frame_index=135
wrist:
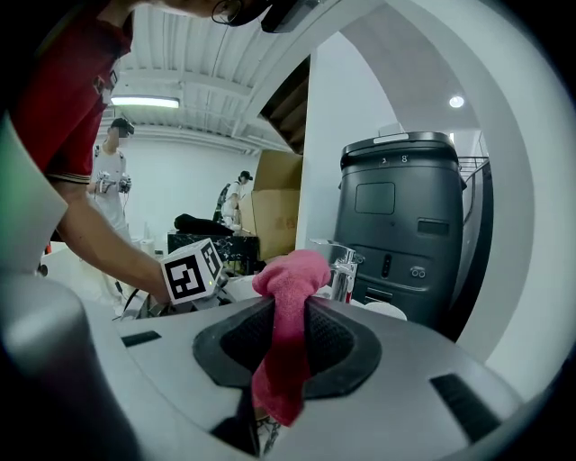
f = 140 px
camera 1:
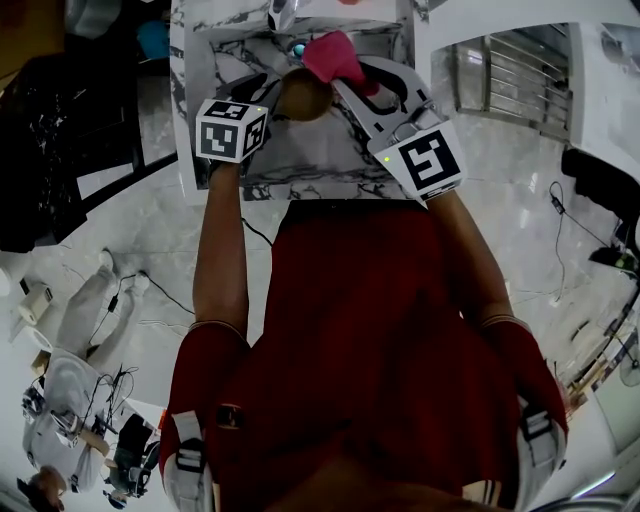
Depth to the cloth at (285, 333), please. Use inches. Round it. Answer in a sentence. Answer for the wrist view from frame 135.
It's roughly 3 inches from the lens.
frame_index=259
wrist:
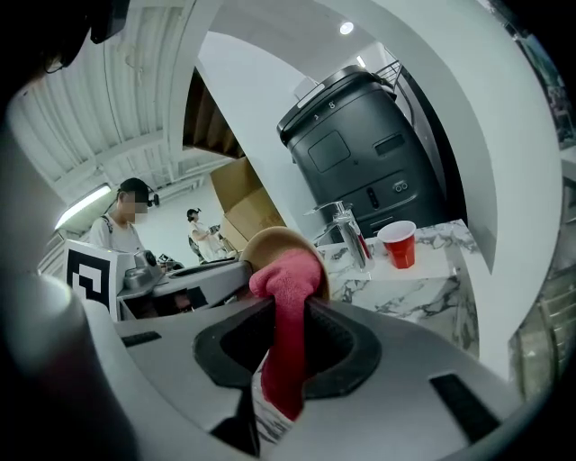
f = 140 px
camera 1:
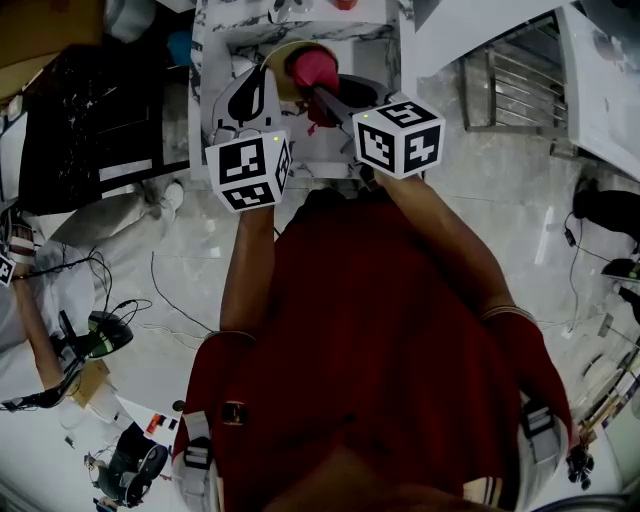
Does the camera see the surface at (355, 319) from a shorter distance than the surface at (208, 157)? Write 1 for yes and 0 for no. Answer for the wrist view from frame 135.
1
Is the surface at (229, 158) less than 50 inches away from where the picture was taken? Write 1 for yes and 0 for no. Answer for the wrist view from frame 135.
0
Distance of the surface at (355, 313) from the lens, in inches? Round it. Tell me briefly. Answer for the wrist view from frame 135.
Close to 3 inches.
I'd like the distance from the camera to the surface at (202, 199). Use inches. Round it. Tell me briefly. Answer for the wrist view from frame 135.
Depth: 107 inches.
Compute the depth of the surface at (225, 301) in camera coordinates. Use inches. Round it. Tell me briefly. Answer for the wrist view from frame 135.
9 inches, roughly.
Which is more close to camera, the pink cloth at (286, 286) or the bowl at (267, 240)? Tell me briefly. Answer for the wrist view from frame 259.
The pink cloth, by the look of it.
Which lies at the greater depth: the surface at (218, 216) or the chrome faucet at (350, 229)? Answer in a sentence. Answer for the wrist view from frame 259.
The surface at (218, 216) sits farther back.
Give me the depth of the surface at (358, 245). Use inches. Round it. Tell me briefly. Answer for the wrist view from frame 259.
Estimated at 11 inches.
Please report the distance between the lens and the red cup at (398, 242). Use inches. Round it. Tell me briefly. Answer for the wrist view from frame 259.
About 8 inches.
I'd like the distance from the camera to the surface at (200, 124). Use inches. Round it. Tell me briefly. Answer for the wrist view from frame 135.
Roughly 85 inches from the viewpoint.
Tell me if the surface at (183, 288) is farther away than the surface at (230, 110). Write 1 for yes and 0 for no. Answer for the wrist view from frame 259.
0
